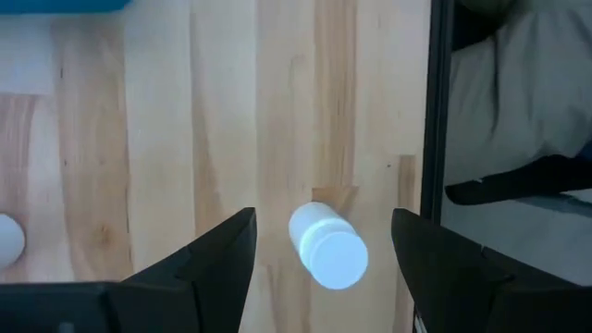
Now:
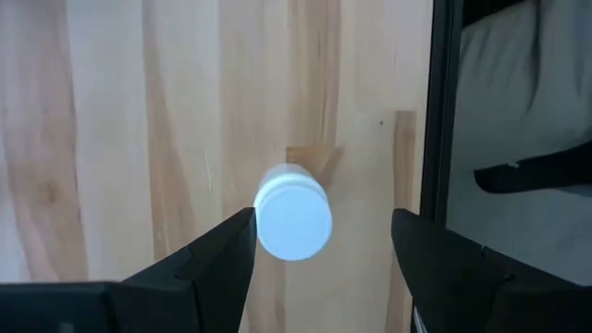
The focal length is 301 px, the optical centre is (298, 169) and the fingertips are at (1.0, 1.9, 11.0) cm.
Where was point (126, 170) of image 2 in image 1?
[174, 212]
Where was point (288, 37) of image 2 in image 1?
[313, 95]
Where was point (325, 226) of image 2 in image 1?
[359, 257]
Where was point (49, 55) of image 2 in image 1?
[107, 112]
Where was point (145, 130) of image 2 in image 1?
[192, 177]
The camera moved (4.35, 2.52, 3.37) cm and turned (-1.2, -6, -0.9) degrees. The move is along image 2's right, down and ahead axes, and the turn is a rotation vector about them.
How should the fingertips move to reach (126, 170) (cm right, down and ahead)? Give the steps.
Same point in image 1: (174, 212)
Lens distortion: small
Corrected for the turn = (174, 212) rotated by (1.2, 6, 0.9) degrees = (209, 203)
Shift in x = 209 − 126 = 83 px
Pixels from centre = 209 − 298 = -89 px
Depth = (focal length × move right − pixels from centre × move ahead) / shift = (301 × 4.35 − (-89) × 3.37) / 83 = (1309.35 − (-299.93)) / 83 = 1609.28 / 83 = 19.4 cm
Right of the camera = (x − centre x) × depth / focal length = (126 − 298) × 19.4 / 301 = -11.1 cm
Down from the camera = (y − centre y) × depth / focal length = (170 − 169) × 19.4 / 301 = 0.1 cm
From the fingertips = (right, down, depth) − fingertips = (-11.1, 0.1, 19.4) − (1.0, 1.9, 11.0) = (-12.1, -1.8, 8.4) cm
Would closing now pinch that exact spot? no
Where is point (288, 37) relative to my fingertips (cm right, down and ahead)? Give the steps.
Same point in image 1: (313, 95)
Lens distortion: small
Corrected for the turn = (313, 95) rotated by (1.2, 6, 0.9) degrees = (346, 88)
Shift in x = 346 − 288 = 58 px
Pixels from centre = 346 − 298 = 48 px
Depth = (focal length × move right − pixels from centre × move ahead) / shift = (301 × 4.35 − 48 × 3.37) / 58 = (1309.35 − 161.76) / 58 = 1147.59 / 58 = 19.8 cm
Right of the camera = (x − centre x) × depth / focal length = (288 − 298) × 19.8 / 301 = -0.7 cm
Down from the camera = (y − centre y) × depth / focal length = (37 − 169) × 19.8 / 301 = -8.7 cm
From the fingertips = (right, down, depth) − fingertips = (-0.7, -8.7, 19.8) − (1.0, 1.9, 11.0) = (-1.7, -10.6, 8.8) cm
Would closing now pinch that exact spot? no
